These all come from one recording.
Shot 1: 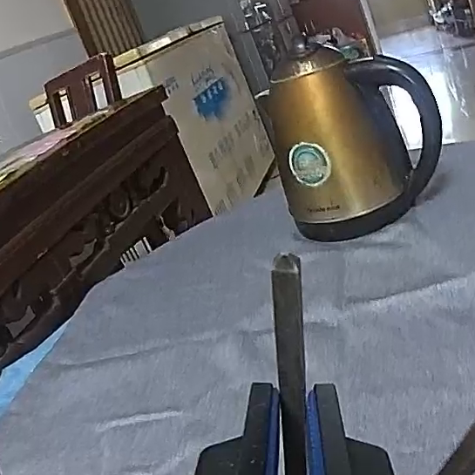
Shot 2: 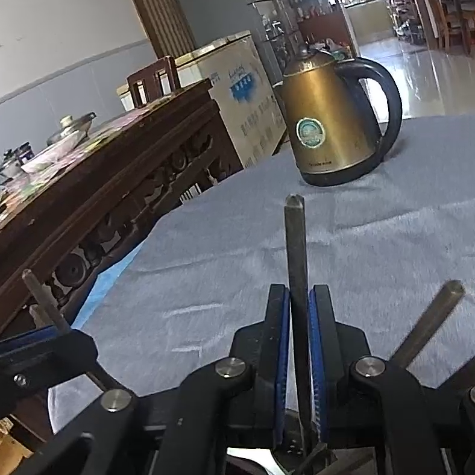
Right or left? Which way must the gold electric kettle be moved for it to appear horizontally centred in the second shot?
left
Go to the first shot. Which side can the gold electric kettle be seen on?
right
